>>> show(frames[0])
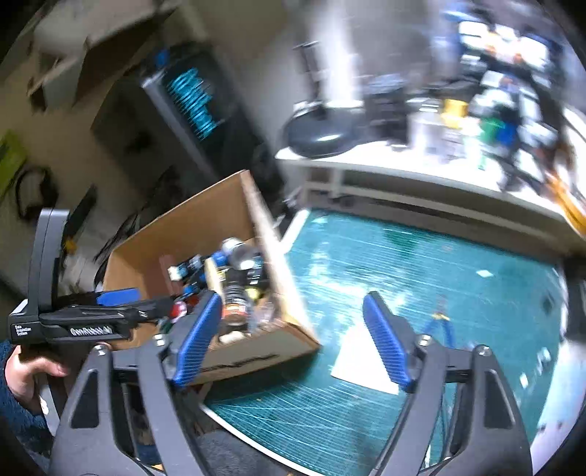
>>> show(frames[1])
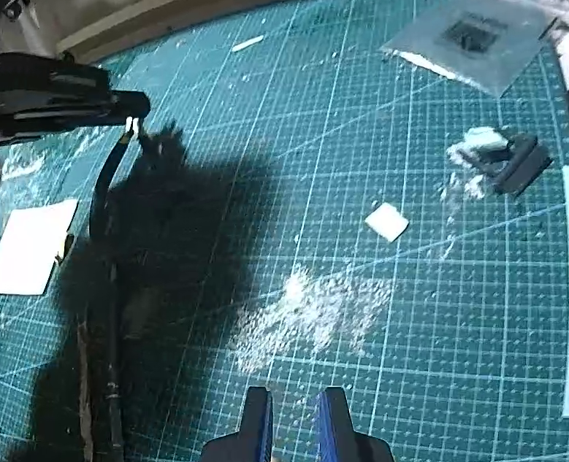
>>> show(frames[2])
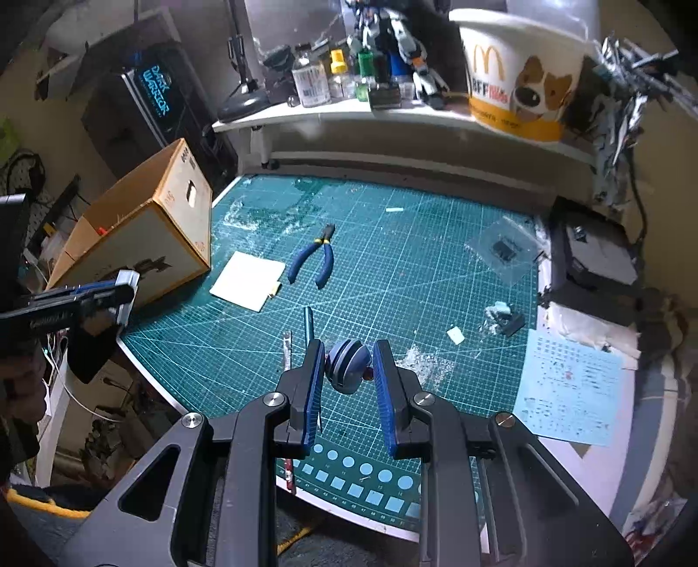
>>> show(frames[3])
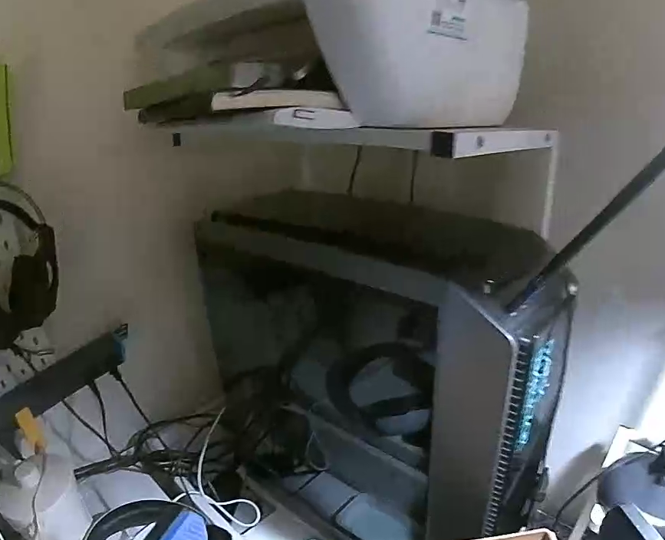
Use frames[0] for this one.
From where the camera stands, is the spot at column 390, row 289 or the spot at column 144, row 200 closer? The spot at column 390, row 289
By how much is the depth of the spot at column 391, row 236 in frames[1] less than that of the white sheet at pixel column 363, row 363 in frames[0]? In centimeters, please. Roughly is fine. 7 cm
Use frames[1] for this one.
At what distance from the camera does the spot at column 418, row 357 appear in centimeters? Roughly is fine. 17 cm
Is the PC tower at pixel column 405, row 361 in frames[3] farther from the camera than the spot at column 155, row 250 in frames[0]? Yes
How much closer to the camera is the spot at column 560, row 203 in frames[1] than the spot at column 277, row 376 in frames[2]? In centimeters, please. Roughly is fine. 10 cm
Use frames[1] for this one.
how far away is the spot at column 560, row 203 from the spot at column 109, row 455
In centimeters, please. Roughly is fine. 25 cm
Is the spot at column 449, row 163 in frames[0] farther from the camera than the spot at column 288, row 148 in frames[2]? No
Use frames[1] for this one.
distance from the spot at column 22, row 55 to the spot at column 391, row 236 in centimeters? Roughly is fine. 18 cm
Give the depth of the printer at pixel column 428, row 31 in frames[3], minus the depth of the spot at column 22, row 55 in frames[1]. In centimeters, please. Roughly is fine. 16 cm
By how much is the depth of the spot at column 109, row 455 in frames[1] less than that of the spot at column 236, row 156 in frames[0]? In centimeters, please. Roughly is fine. 21 cm
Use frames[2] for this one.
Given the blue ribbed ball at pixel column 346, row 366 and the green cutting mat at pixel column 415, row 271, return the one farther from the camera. The green cutting mat
